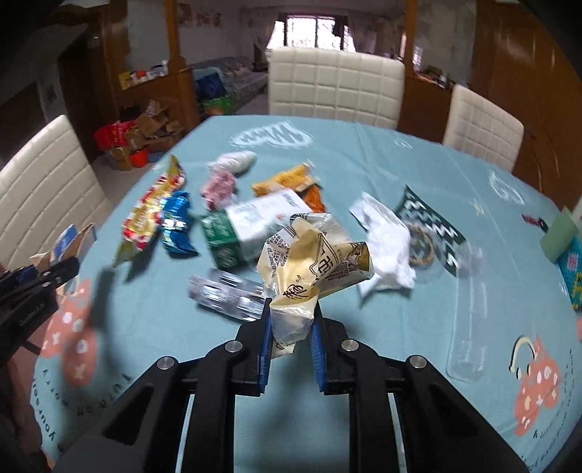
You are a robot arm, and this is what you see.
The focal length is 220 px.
Relative to the camera, the spot at <131, 162> is deeper than the spot at <228, 357> by 177.3 centimetres.
The estimated distance from the spot at <131, 162> to the spot at <456, 139> is 269.6 centimetres.
Looking through the camera, the spot at <479, 270> is about 19.4 centimetres away.
Relative to the camera, the spot at <143, 336> sits at a depth of 16.6 centimetres.
The spot at <132, 259> is at a depth of 22.1 centimetres.
The camera's distance to the spot at <456, 139> comes out to 54.7 centimetres.
